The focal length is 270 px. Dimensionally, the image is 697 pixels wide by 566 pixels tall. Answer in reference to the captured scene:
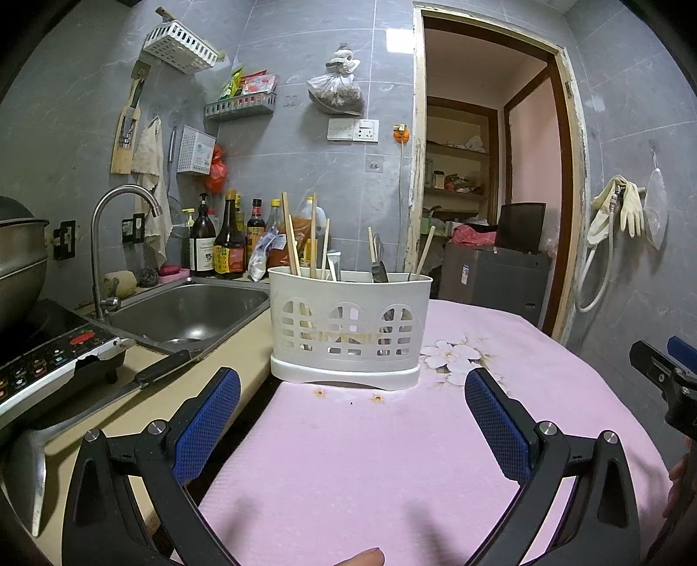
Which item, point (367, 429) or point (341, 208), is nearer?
point (367, 429)

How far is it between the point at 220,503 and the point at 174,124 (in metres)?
0.950

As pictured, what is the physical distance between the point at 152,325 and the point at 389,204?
0.787 metres

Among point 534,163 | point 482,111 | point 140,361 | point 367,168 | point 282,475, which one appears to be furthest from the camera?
point 482,111

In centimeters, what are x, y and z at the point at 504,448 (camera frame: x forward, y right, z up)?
(6.7, 5.1, -5.1)

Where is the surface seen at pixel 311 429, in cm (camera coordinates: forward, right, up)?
(22.4, -3.6, -12.6)

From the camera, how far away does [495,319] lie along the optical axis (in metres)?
0.551

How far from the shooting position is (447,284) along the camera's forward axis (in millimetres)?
1564

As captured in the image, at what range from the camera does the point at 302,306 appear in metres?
0.281

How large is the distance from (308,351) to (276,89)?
3.242ft

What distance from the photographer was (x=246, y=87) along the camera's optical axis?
69.4 cm

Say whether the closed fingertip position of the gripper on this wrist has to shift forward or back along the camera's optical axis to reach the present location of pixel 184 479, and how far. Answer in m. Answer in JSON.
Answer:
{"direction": "back", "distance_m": 0.077}

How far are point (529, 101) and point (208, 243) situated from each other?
2.078 meters

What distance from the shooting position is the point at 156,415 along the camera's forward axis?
19.0 cm

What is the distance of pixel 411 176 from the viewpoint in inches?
31.91

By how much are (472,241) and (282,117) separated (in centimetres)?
150.2

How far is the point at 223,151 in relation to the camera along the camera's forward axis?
2.638ft

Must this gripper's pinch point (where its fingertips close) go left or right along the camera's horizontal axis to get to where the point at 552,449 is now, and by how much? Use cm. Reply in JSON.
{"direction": "right", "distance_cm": 5.8}

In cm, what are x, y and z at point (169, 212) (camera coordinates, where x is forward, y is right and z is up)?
(62.3, -52.4, 23.6)

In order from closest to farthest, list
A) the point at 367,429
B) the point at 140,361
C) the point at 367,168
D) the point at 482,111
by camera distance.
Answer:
the point at 367,429, the point at 140,361, the point at 367,168, the point at 482,111

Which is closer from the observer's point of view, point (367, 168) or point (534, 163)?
point (367, 168)

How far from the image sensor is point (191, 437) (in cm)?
6.4

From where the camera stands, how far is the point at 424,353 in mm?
389

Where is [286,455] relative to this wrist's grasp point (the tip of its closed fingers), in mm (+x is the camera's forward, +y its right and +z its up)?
(57, -52, -98)

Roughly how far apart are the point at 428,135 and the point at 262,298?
6.662 ft

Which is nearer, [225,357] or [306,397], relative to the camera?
[306,397]

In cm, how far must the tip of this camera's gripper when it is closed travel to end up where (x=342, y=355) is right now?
16.2
